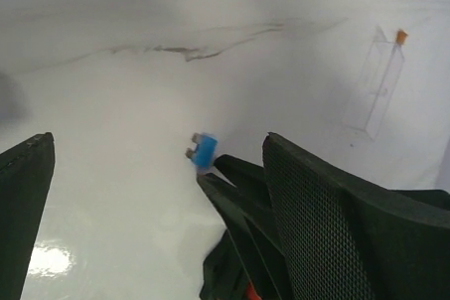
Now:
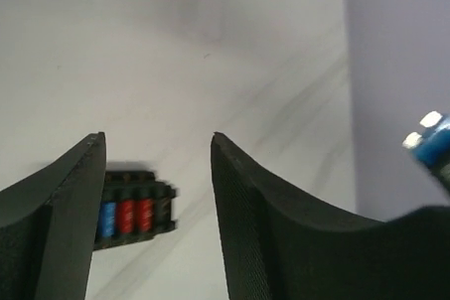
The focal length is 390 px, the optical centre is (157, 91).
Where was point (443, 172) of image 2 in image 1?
moved
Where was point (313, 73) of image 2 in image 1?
[412, 173]
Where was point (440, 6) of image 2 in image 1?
out of view
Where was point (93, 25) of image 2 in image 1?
[296, 106]
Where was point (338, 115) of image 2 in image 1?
hidden
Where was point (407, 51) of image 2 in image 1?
out of view
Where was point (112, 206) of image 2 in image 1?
hidden
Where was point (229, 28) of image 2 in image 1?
[374, 122]
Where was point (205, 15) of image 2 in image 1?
[364, 108]
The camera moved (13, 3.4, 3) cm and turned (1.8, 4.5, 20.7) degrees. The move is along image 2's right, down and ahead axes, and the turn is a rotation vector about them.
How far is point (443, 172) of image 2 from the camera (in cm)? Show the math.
In image 1: it moved, so can't triangulate
Estimated depth ≈ 14.0 cm
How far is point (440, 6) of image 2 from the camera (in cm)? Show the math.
In image 1: out of view, so can't triangulate
Estimated depth ≈ 66.7 cm
